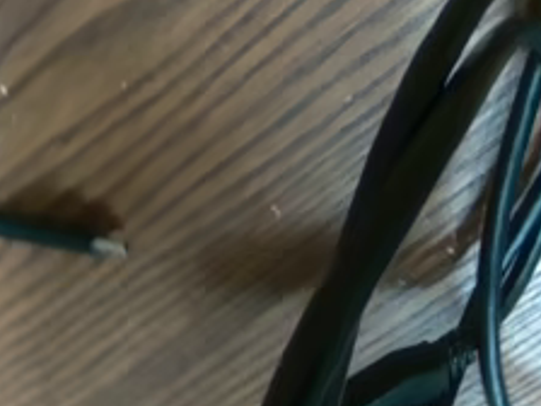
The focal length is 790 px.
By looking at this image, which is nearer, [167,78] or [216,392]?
[167,78]

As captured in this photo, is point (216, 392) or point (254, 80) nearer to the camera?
point (254, 80)

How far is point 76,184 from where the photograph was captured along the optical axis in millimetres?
179

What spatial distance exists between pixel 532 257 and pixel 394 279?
0.103 feet

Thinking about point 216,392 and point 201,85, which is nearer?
point 201,85

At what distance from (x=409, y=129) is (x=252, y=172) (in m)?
0.074

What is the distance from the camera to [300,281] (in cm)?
18.5

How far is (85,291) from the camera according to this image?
7.43 inches

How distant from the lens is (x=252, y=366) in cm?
19.5

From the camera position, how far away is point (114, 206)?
18.0 centimetres

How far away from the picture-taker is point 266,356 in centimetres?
19.4

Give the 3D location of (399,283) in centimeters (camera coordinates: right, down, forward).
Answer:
(3.1, 1.9, 18.5)

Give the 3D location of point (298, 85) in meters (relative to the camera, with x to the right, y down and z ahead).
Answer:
(0.006, -0.025, 0.167)

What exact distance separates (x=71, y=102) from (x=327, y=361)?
0.345ft

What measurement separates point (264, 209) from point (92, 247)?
0.041 metres

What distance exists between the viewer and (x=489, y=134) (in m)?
0.168

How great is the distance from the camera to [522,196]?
17.1cm

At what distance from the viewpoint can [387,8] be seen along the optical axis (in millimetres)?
161

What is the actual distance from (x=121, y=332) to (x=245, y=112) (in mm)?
64

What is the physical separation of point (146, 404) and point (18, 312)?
0.040m

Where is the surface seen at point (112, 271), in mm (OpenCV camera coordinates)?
(-37, 16, 187)
